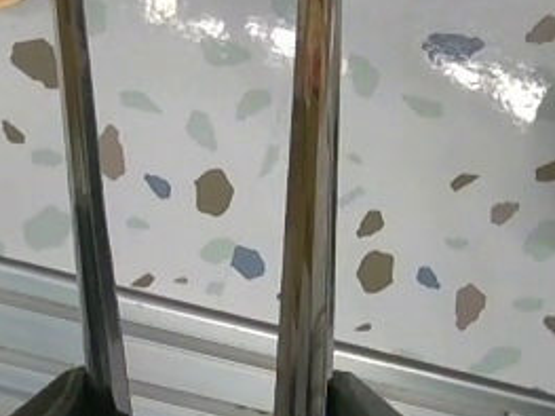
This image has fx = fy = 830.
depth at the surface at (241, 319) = 335 mm
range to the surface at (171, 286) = 327 mm
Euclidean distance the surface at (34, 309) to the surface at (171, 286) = 57 mm
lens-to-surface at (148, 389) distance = 346 mm
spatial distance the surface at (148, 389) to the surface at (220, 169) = 105 mm
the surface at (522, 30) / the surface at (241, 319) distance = 148 mm
